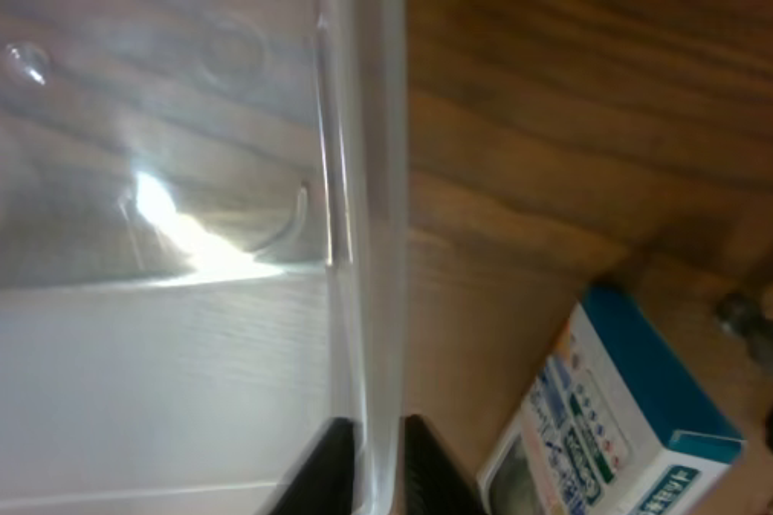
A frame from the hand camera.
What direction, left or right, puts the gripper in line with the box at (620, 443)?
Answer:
Right.
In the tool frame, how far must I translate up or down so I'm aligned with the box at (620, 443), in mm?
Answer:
Down: 41 mm.
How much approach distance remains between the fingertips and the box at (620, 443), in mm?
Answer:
46 mm.
